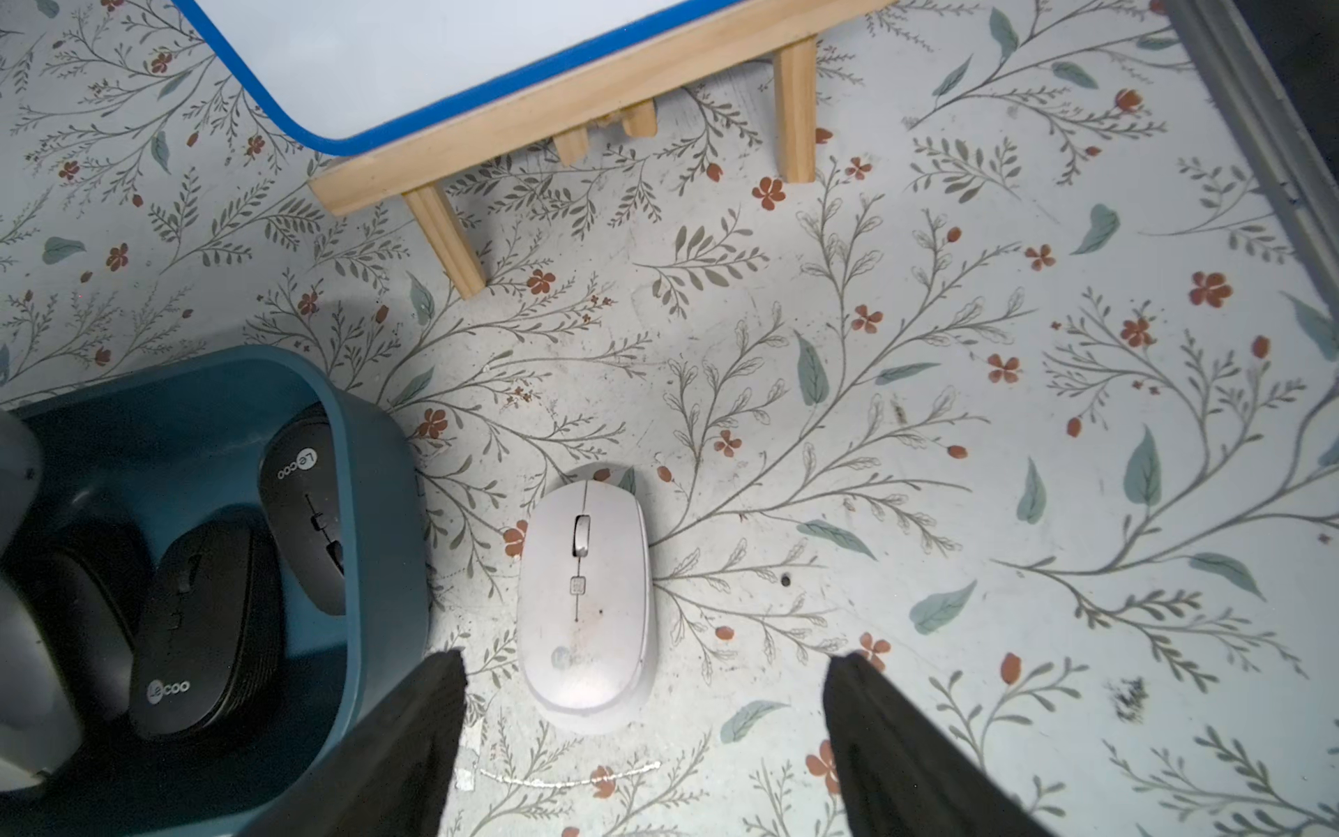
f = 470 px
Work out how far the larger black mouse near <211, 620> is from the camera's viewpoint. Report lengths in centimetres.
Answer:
Roughly 21 cm.
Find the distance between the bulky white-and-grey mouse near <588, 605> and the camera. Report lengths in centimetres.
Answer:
Somewhere near 19 cm.
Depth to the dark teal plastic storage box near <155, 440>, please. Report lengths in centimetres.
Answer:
Around 24 cm.
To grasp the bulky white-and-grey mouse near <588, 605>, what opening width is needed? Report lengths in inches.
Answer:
2 in, roughly.
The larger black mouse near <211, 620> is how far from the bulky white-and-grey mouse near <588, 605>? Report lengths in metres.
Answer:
Roughly 0.18 m in a straight line.
